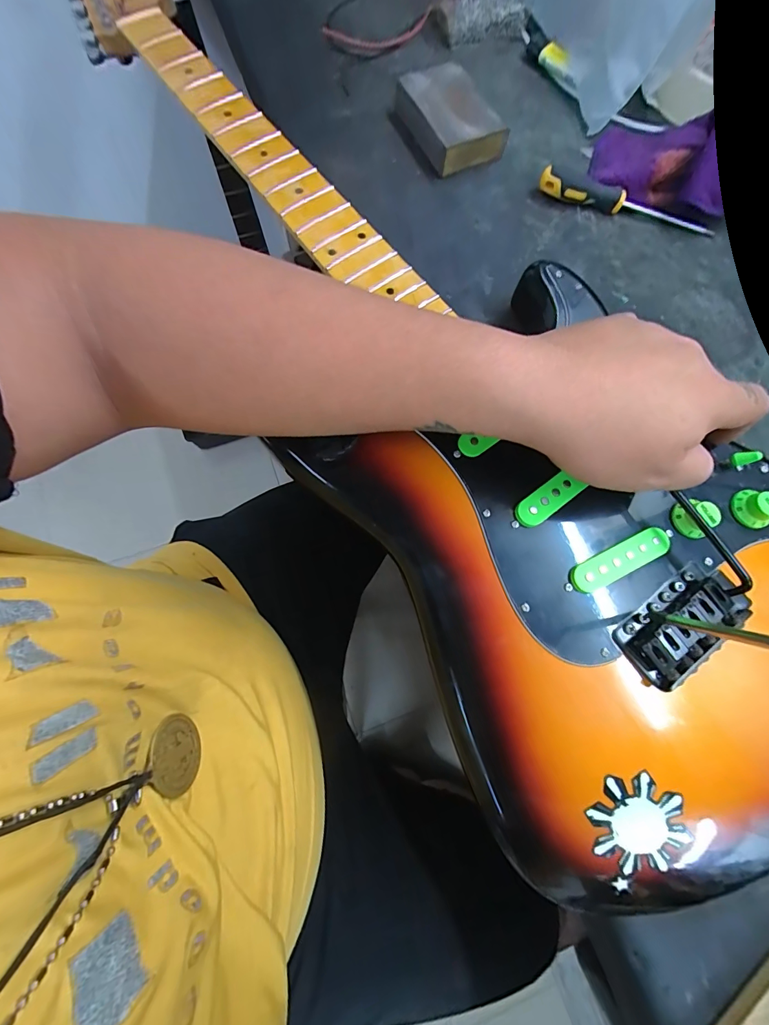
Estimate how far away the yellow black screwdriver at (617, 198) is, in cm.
37.1
